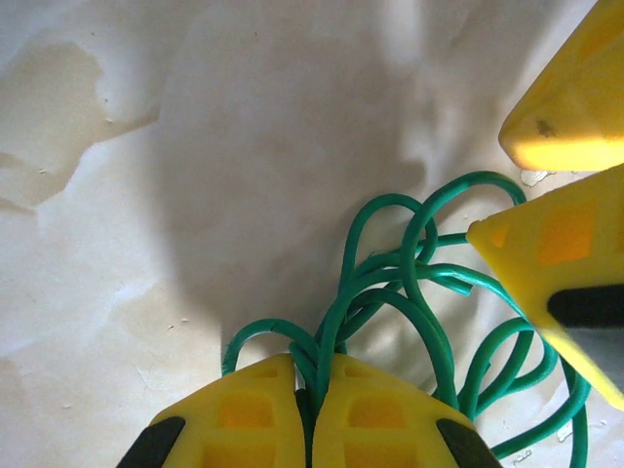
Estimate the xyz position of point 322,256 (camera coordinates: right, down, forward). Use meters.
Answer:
(0.004, 0.005, 0.099)

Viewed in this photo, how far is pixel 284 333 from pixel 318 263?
2.0 cm

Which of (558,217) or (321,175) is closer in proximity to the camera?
(558,217)

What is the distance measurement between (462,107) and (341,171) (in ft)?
0.13

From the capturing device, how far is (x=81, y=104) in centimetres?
8.5

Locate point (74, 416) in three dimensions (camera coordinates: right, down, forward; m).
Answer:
(-0.054, 0.042, 0.089)

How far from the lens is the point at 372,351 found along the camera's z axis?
0.10 meters

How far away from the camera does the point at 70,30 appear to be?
0.276ft

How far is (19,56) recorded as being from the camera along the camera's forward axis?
8.2 cm

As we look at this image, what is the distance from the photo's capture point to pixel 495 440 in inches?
4.48

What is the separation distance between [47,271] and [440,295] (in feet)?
0.32

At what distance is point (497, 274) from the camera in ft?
0.22

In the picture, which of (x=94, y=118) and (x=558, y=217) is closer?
(x=558, y=217)

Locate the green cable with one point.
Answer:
[331, 327]

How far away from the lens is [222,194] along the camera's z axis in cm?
9.3

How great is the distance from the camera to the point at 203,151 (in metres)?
0.09

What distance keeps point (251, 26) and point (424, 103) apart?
1.93 inches
